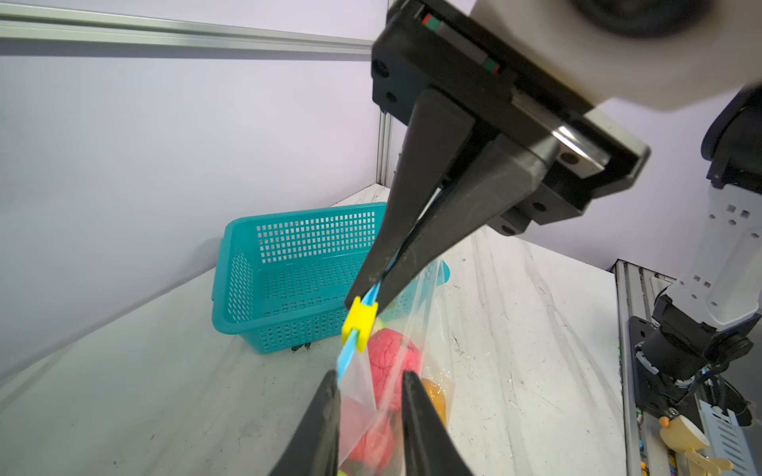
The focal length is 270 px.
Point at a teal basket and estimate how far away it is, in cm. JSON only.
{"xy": [292, 258], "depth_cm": 58.0}
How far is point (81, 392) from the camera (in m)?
0.357
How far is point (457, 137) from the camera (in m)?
0.089
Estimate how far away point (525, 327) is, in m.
0.494
